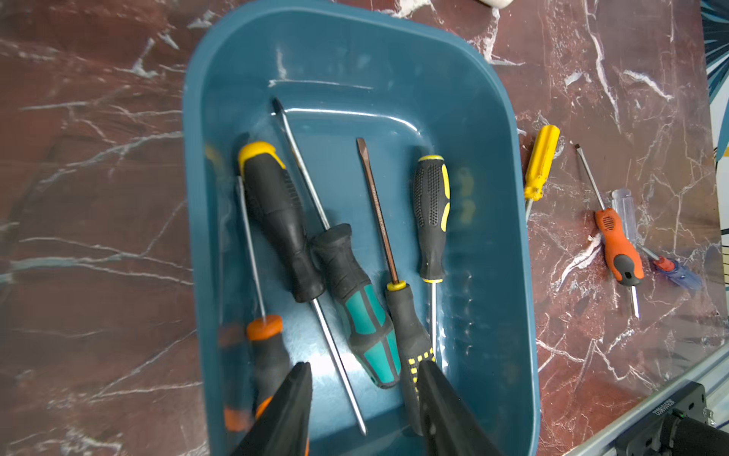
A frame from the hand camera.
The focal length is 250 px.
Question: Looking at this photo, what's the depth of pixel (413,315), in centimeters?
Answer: 17.0 centimeters.

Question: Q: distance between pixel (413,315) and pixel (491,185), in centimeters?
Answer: 9.3 centimeters.

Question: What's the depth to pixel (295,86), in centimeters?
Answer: 14.5 centimeters.

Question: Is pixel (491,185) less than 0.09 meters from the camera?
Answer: No.

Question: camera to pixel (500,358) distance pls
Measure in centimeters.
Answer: 16.3 centimeters.

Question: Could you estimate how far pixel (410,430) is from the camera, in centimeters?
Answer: 17.9 centimeters.

